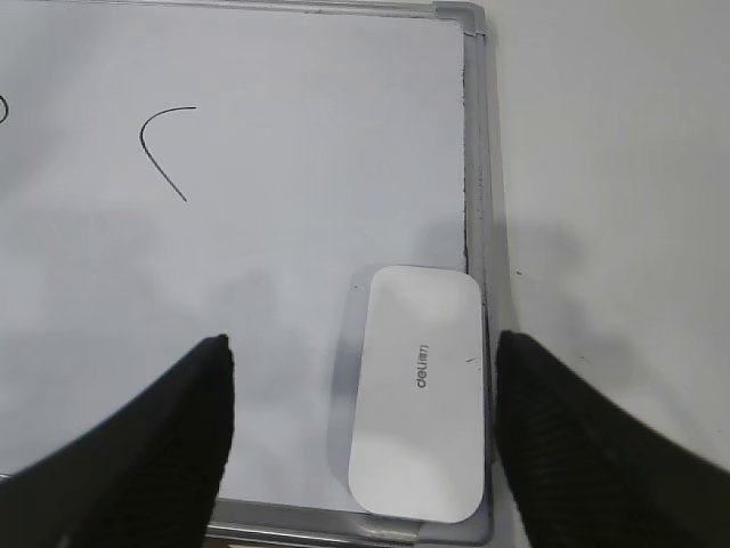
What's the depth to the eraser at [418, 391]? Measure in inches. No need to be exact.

About 11 inches from the camera.

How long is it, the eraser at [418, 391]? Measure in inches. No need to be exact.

It measures roughly 5 inches.

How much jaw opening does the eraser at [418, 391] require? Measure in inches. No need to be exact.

Something like 2 inches.

